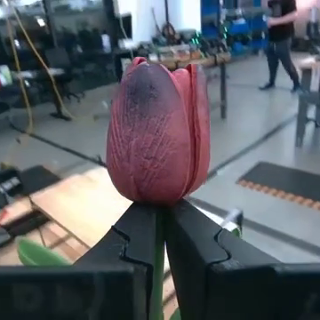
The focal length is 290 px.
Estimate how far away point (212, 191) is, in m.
2.396
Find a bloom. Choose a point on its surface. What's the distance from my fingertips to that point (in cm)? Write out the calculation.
Where the fingertips would meet: pixel (166, 207), depth ≈ 10.9 cm
Bloom: pixel (157, 133), depth ≈ 9.1 cm
Ahead = object depth - fingertip depth = 9.1 - 10.9 = -1.8 cm
Right of the fingertips ≈ -0.4 cm
Down from the fingertips ≈ -2.6 cm
Distance = sqrt(ahead^2 + right^2 + down^2) = sqrt((-1.8)^2 + (-0.4)^2 + (-2.6)^2) = 3.2 cm
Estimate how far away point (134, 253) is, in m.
0.063
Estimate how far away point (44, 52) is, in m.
4.661
